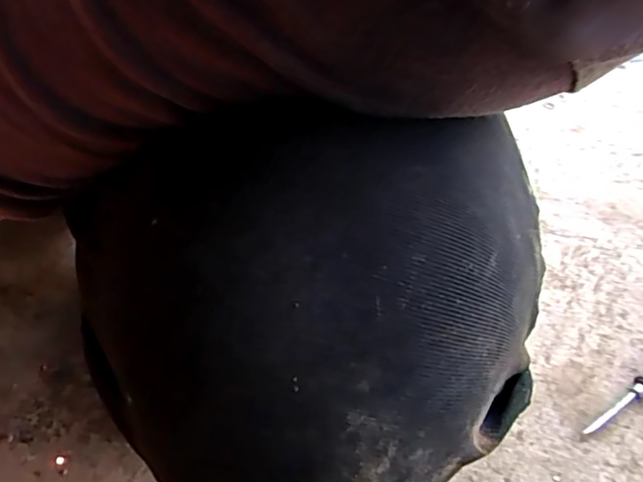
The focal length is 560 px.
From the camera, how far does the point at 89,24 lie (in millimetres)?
135

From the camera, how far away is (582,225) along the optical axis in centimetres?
74.6

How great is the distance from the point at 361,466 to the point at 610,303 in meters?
0.603

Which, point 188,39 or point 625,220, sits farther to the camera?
point 625,220

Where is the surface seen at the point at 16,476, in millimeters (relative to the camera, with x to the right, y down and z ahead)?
(-253, 195, 459)

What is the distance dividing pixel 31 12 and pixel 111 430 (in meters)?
0.432

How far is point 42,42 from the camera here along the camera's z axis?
143 mm

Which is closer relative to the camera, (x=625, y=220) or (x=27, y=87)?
(x=27, y=87)

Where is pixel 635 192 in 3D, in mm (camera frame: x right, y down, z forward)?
(448, -69, 800)

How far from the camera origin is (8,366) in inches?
20.99

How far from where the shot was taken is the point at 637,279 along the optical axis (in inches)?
26.32

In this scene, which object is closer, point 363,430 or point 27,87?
point 363,430

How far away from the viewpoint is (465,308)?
0.124m

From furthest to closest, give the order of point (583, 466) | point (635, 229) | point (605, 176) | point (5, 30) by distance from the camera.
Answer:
point (605, 176), point (635, 229), point (583, 466), point (5, 30)

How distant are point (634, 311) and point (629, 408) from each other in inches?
4.99

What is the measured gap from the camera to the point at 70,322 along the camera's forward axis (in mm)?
580

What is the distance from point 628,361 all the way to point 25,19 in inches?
23.96

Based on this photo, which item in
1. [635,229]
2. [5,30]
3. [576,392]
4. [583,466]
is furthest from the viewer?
[635,229]

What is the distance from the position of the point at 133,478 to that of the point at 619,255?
0.607 meters

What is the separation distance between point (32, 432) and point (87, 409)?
0.154 ft

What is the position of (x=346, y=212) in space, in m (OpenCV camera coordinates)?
(0.005, -0.006, 0.124)

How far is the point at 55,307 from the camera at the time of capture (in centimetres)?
59.3

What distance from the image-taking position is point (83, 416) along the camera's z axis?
500 mm
